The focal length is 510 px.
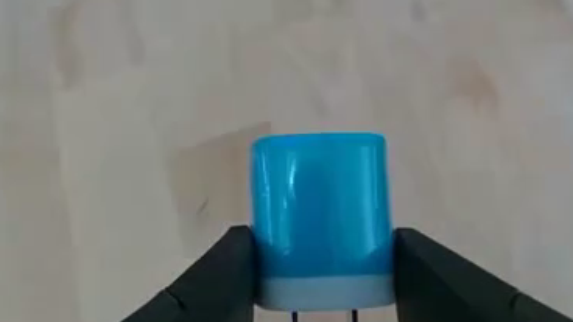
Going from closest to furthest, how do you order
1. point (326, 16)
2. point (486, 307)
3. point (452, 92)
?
point (486, 307)
point (452, 92)
point (326, 16)

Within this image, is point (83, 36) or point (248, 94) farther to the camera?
point (83, 36)

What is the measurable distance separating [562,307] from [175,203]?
15.0cm

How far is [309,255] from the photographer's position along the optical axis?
9.3cm

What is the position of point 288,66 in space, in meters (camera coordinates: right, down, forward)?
(0.001, -0.042, 0.226)

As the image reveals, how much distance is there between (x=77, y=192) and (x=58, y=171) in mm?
14

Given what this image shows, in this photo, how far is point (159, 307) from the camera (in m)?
0.070

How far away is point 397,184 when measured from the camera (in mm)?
200

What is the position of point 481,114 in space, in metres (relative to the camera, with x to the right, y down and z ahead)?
(0.079, -0.019, 0.206)

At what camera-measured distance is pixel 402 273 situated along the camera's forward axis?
0.317 ft

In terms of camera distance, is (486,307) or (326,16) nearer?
(486,307)

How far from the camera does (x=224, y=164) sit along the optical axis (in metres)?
0.213

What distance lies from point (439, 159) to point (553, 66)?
0.208 ft

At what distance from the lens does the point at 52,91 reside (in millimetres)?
238

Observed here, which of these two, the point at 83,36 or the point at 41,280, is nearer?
the point at 41,280

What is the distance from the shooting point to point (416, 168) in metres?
0.201

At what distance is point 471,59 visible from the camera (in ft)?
0.707

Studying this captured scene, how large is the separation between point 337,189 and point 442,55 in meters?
0.145

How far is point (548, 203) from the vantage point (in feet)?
0.623

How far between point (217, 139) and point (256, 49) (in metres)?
0.047

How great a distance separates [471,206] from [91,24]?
19.7 centimetres

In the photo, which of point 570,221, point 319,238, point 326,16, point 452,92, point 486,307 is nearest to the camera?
point 486,307

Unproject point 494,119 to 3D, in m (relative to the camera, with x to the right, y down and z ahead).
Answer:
(0.083, -0.017, 0.204)
